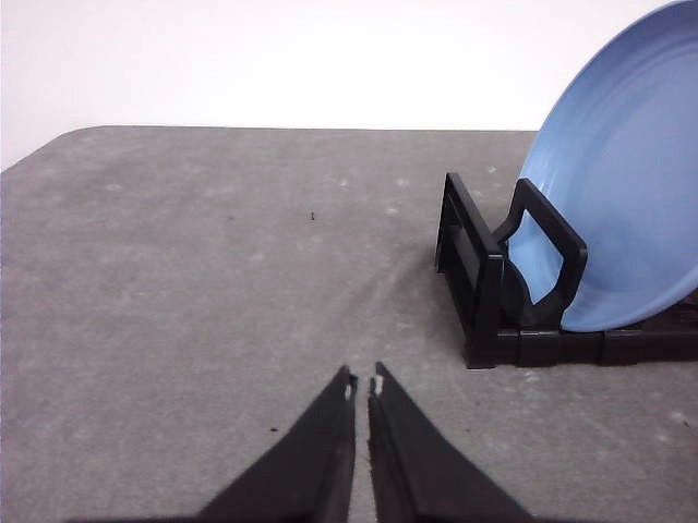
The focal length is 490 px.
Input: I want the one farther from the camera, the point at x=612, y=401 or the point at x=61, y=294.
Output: point at x=61, y=294
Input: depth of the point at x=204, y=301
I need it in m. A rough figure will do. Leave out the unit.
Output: 0.35
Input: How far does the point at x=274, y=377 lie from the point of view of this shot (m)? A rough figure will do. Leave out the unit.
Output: 0.29
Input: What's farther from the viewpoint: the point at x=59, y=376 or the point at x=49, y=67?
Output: point at x=49, y=67
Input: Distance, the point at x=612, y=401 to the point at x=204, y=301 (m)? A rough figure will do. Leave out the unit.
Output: 0.27
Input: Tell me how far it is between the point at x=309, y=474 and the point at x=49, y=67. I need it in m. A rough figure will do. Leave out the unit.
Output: 0.78
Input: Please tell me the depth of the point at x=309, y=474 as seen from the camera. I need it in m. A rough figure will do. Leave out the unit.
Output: 0.08
